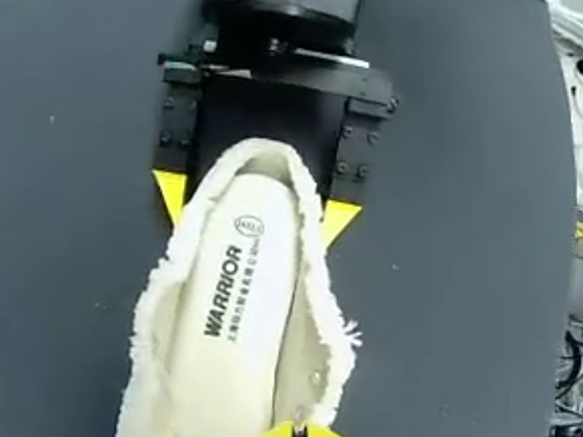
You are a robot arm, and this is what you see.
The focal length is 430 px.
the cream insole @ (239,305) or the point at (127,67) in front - the cream insole @ (239,305)
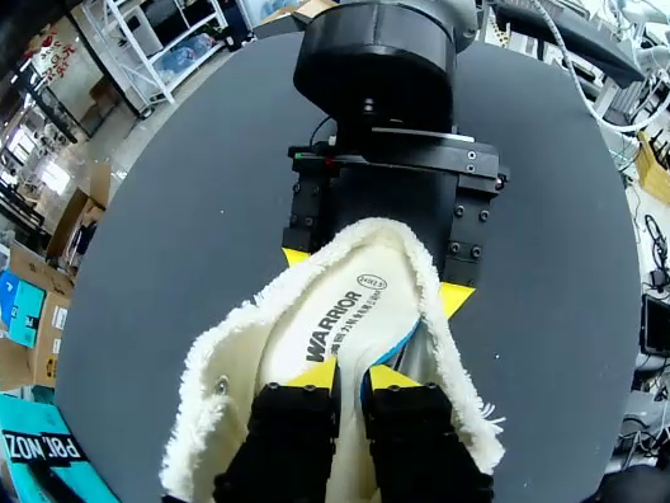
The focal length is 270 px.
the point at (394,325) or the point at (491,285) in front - the point at (394,325)
